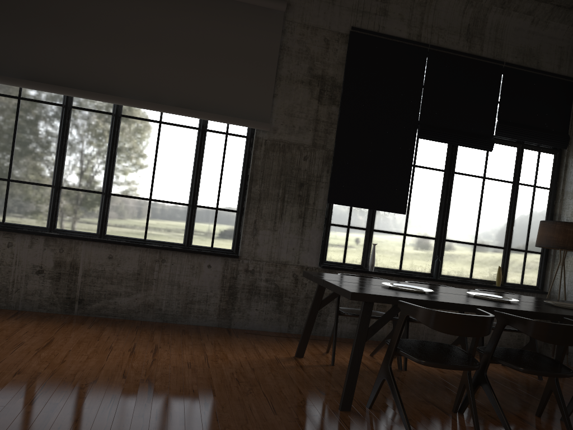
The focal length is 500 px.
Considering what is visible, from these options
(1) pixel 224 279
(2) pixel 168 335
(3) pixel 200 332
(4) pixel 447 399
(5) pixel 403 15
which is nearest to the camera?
(4) pixel 447 399

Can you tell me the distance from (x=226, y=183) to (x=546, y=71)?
5294 mm

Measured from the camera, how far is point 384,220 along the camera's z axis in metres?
7.33

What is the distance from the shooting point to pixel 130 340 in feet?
18.0

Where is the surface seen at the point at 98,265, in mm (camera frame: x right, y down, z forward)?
(-2418, 446, 6387)

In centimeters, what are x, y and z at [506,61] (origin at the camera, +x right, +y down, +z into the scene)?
(335, -258, 756)

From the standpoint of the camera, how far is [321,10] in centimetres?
691

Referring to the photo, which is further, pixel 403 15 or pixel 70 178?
pixel 403 15

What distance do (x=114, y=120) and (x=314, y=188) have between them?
281 cm

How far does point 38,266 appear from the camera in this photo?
6236 millimetres

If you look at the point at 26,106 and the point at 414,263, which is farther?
the point at 414,263

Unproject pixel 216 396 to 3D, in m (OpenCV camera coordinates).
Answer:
(-0.58, 1.37, 4.12)

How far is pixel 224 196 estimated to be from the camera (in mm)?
6810

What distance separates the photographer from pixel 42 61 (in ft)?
20.1

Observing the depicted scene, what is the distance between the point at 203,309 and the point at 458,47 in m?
5.32

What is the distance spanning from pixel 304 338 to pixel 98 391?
2.47 metres

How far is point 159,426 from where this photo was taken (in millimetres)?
3384

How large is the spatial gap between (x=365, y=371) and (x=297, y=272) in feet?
6.24

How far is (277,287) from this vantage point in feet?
22.7

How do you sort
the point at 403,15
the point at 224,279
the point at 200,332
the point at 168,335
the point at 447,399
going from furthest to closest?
the point at 403,15 → the point at 224,279 → the point at 200,332 → the point at 168,335 → the point at 447,399

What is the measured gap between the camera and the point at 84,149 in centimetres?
640

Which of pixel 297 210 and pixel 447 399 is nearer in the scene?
pixel 447 399

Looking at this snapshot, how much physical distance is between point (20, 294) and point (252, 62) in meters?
4.21
